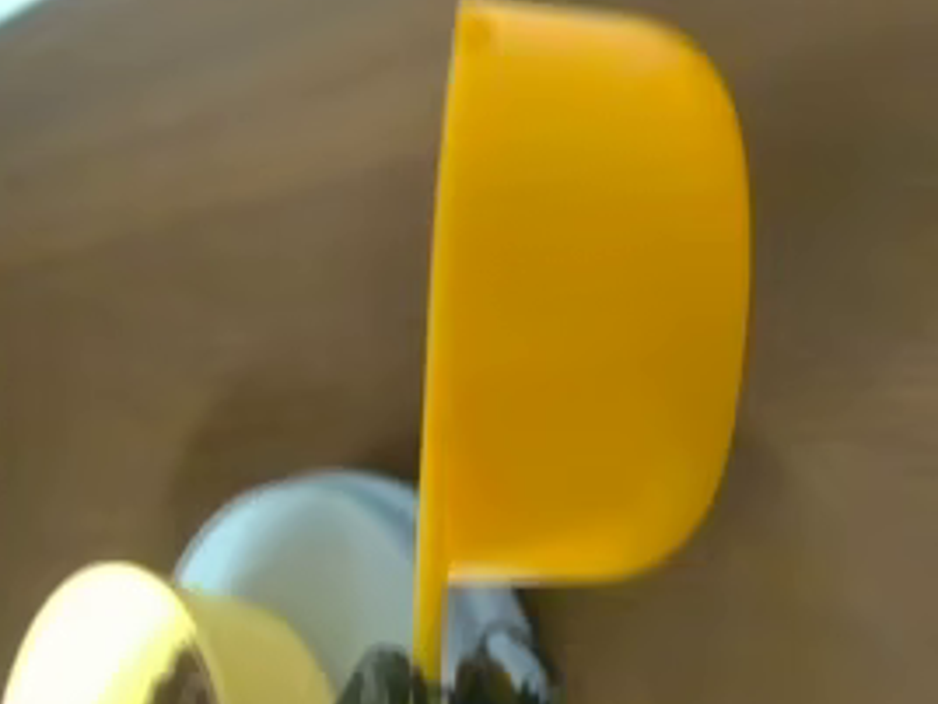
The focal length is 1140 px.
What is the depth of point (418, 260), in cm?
36.8
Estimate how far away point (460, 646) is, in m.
0.281
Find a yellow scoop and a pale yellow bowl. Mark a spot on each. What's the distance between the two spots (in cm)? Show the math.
Yellow scoop: pixel (589, 225), depth ≈ 10.2 cm
Pale yellow bowl: pixel (117, 625), depth ≈ 32.5 cm
Gap across the image ≈ 14.7 cm
Depth gap = 32.5 - 10.2 = 22.3 cm
Distance = √(gap across the image² + depth gap²) = √(14.7² + 22.3²) = 26.7 cm
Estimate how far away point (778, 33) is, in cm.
29.2
